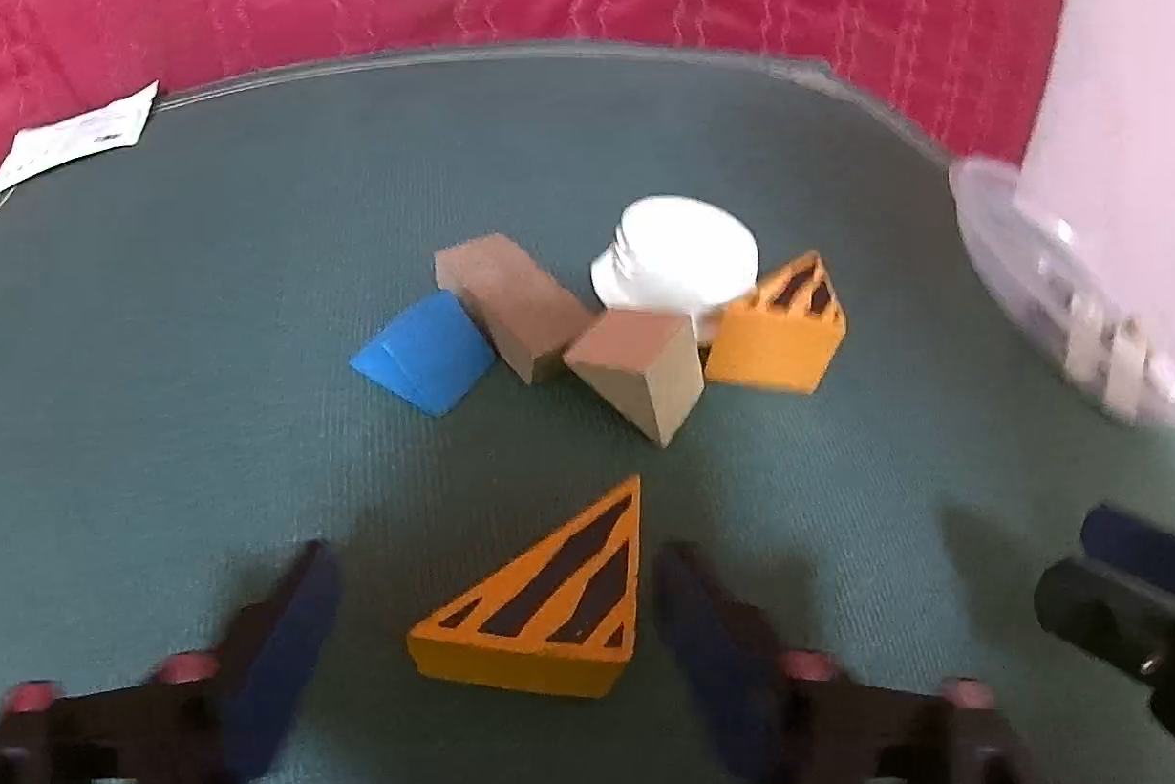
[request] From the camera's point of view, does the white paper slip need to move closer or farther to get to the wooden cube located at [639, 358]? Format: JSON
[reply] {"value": "closer"}
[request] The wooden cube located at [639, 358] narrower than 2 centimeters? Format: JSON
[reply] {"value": false}
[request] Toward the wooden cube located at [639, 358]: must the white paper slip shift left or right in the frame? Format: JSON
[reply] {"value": "right"}
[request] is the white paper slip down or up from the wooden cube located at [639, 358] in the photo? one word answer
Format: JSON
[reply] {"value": "up"}
